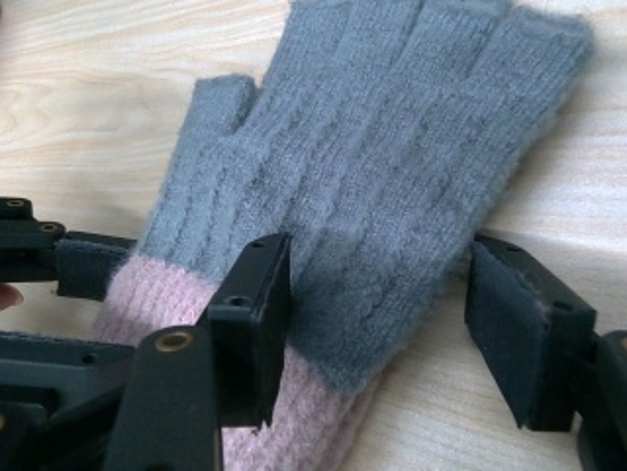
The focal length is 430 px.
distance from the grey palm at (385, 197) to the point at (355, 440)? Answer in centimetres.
6.5 cm
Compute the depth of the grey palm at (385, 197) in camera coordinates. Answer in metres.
0.107 m
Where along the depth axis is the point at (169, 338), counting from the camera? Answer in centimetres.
6.6 cm
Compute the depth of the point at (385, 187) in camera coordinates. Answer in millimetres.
108 mm
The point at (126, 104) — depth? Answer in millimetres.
216 mm
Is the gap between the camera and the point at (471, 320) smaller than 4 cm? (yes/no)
No
